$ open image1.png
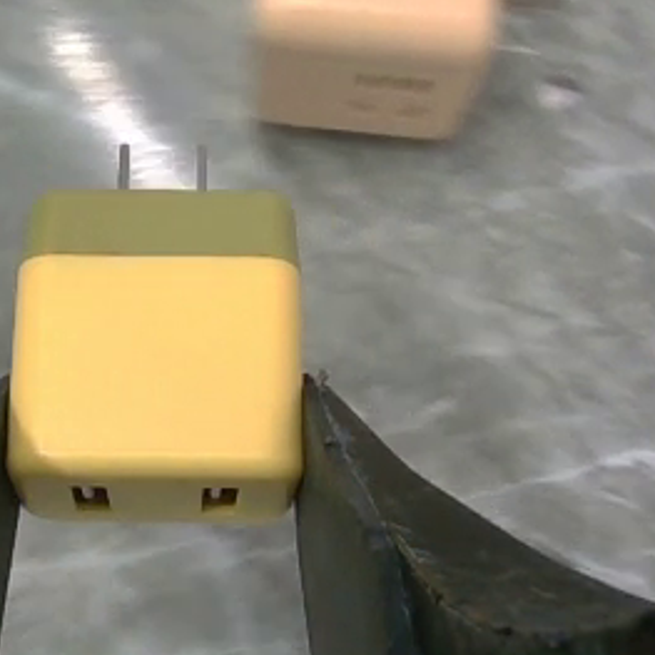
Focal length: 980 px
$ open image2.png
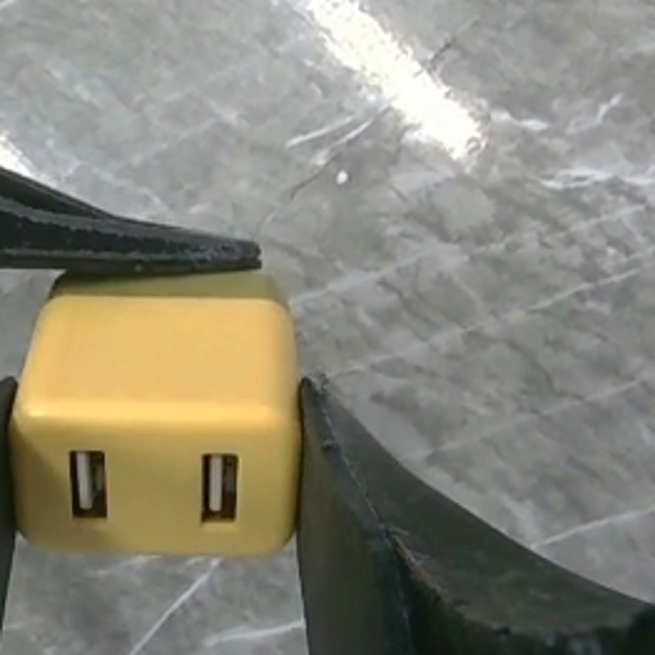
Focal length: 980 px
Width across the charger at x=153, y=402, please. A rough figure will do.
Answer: 38 millimetres
